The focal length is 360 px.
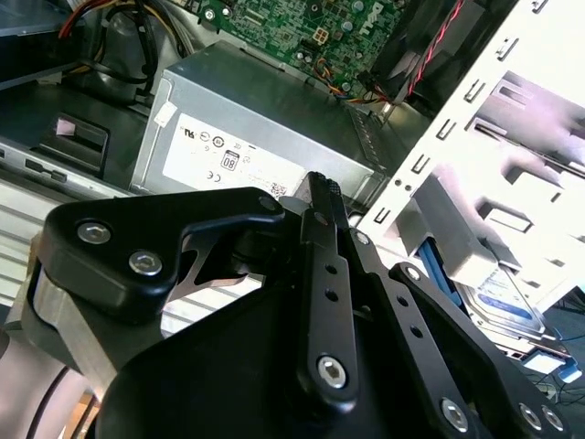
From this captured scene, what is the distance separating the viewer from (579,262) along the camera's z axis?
44.4cm

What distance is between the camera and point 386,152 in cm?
25.7

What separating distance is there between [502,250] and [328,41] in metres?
0.301

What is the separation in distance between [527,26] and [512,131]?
0.223 metres

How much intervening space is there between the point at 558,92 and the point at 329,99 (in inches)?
8.51

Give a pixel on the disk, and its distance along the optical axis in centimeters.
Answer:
[502, 303], 32.6 centimeters

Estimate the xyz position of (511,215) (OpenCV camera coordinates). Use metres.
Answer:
(0.241, -0.002, 0.394)

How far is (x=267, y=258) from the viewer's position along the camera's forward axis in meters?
0.113

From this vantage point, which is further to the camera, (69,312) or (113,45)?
(113,45)

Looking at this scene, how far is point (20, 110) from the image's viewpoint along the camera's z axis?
0.268 meters

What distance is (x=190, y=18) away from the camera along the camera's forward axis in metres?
0.307

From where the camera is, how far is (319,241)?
4.17 inches

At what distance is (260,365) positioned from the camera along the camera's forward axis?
0.067 m

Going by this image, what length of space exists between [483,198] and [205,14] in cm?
33.2

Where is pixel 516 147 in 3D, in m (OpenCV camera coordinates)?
(0.228, -0.070, 0.362)

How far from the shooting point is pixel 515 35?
0.532 ft

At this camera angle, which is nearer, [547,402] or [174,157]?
[547,402]

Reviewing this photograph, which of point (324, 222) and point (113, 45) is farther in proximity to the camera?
point (113, 45)
